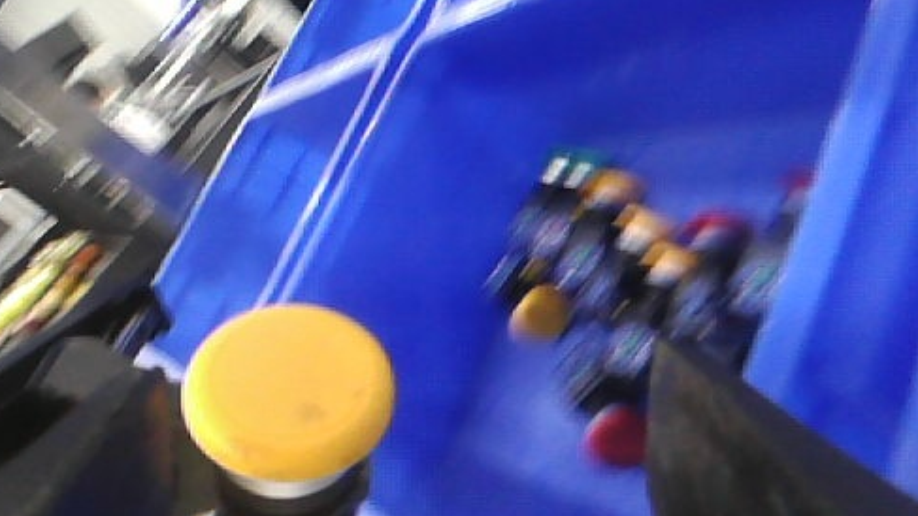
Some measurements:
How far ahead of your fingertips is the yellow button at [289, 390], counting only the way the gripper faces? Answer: approx. 0.048 m
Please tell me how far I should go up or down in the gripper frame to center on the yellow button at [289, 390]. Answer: 0.027 m down
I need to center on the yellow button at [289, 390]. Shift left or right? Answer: left
